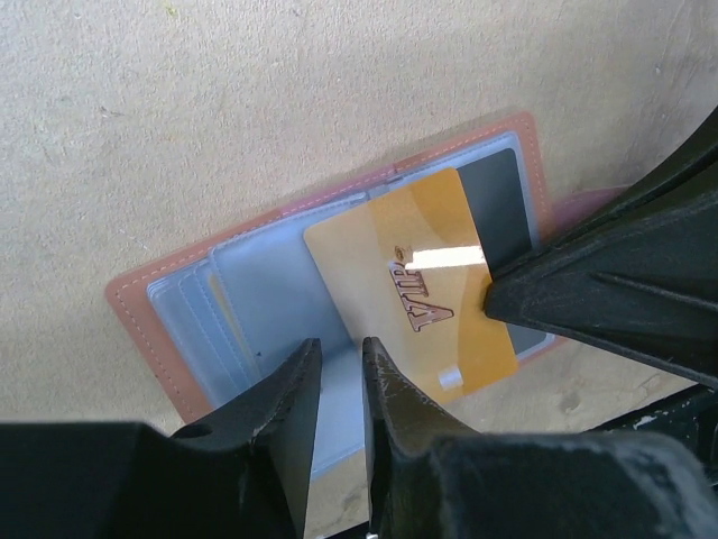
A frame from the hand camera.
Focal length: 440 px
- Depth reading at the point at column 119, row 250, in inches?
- 5.2 inches.
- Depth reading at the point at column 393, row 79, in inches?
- 5.8 inches.
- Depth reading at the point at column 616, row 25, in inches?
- 6.7 inches.
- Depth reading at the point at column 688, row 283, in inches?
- 5.2 inches.
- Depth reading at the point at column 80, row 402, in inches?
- 5.6 inches.
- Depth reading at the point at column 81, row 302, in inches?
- 5.2 inches.
